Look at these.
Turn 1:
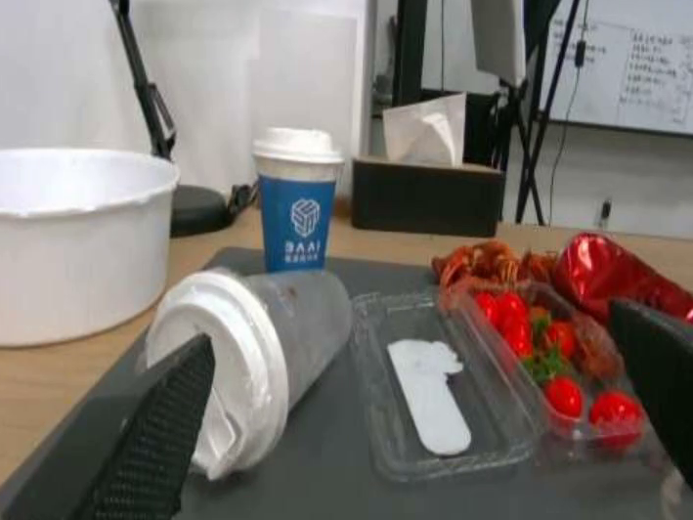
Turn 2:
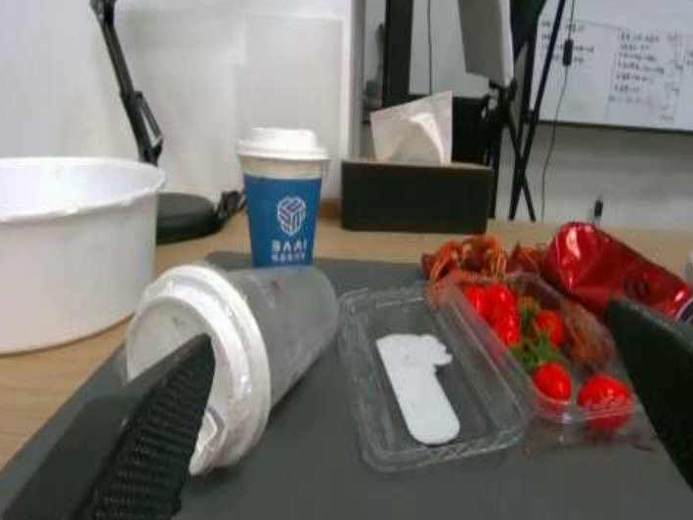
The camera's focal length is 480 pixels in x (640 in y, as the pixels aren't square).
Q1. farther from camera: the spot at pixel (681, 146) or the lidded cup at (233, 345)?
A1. the spot at pixel (681, 146)

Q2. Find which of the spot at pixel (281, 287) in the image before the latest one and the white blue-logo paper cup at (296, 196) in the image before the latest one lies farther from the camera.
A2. the white blue-logo paper cup at (296, 196) in the image before the latest one

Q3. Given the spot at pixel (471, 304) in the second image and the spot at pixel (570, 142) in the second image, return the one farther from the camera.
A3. the spot at pixel (570, 142) in the second image

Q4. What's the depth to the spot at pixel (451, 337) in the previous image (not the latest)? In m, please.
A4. 0.422m

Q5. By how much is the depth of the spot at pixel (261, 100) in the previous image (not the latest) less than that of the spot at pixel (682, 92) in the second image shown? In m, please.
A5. 1.574m

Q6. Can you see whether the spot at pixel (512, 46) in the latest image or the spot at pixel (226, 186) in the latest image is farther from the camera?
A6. the spot at pixel (512, 46) in the latest image

